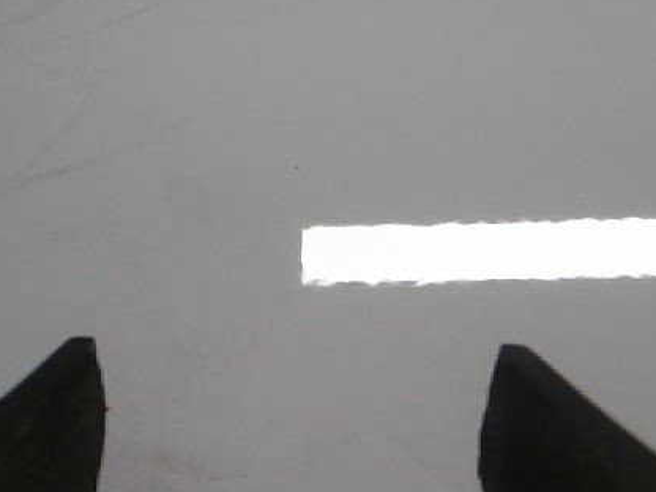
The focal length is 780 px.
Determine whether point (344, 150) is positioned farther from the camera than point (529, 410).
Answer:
yes
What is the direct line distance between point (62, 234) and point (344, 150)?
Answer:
11.6 cm
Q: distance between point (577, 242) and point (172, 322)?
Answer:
15.8 cm
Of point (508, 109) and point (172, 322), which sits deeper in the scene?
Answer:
point (508, 109)
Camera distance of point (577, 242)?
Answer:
30.9 cm
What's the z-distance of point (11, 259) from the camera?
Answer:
29.0 cm
